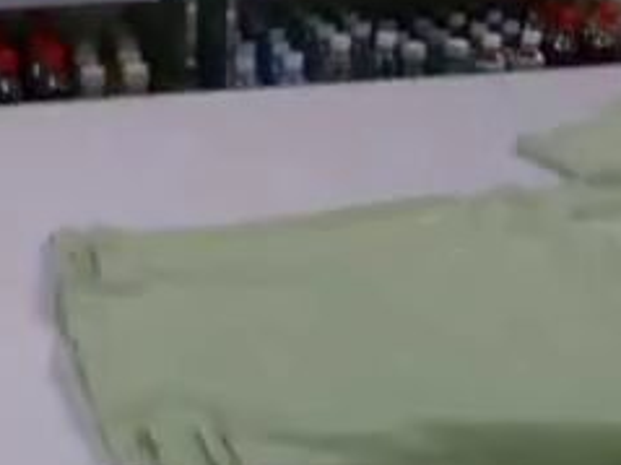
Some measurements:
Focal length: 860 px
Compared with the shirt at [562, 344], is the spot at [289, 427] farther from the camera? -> no
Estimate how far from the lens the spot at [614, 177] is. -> 60.2 centimeters
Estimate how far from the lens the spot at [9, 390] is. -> 35.4 centimeters
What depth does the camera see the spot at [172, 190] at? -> 52.7 centimeters
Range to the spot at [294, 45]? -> 156.9 centimeters
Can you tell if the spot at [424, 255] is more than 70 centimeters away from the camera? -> no
